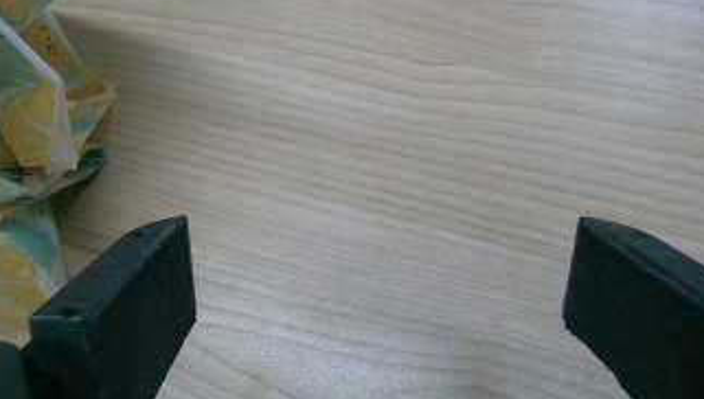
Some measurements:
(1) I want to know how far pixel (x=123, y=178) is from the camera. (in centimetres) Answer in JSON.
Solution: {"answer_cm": 16.2}
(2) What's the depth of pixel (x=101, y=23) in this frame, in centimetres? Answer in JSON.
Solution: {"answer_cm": 20.6}
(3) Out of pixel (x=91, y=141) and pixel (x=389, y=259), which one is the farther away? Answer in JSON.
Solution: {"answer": "pixel (x=91, y=141)"}
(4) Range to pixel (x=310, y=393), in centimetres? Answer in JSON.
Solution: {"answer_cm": 12.6}
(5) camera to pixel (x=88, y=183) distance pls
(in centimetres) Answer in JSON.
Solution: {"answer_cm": 16.1}
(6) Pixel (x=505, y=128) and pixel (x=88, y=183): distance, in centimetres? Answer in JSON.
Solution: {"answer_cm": 14.8}
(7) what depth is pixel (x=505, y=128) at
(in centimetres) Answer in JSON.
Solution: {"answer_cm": 17.5}
